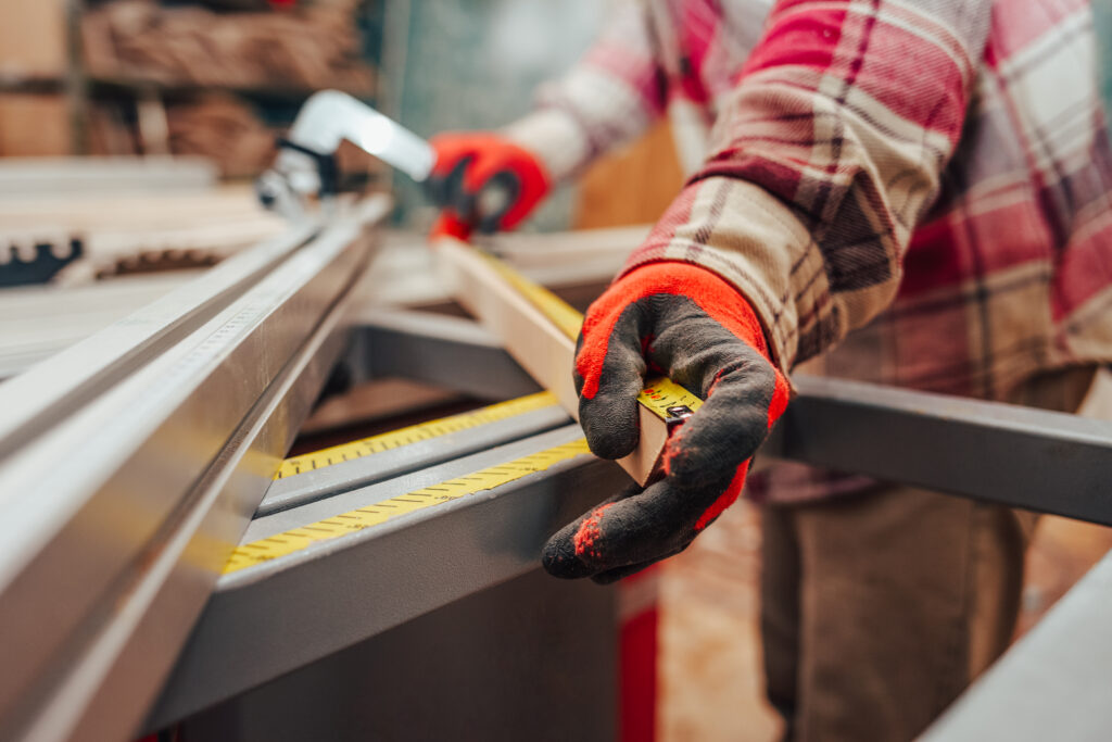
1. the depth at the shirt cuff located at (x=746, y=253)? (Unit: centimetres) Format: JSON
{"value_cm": 45}
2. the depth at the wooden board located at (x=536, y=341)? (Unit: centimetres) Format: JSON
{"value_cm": 57}
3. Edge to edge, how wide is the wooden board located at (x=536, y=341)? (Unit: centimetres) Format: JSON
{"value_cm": 4}
